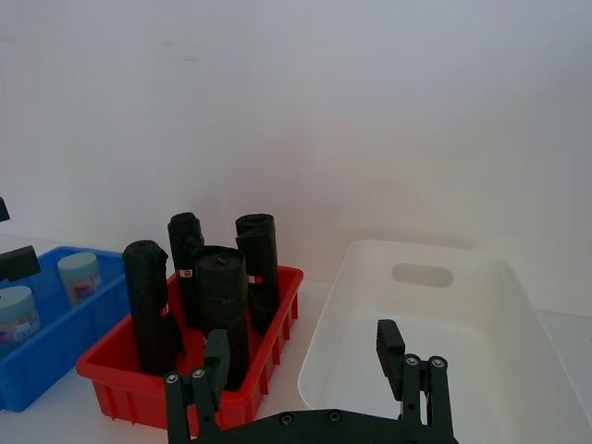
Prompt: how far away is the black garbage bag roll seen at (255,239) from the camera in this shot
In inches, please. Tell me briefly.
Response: Close to 16.8 inches.

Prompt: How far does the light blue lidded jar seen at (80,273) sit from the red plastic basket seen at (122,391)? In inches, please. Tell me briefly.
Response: Just about 9.0 inches.

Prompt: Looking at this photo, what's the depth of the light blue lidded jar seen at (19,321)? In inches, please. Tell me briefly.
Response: About 17.4 inches.

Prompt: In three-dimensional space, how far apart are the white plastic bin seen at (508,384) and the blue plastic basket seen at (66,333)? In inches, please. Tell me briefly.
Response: 19.3 inches

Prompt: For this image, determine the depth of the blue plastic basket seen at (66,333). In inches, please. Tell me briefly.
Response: 16.5 inches, roughly.

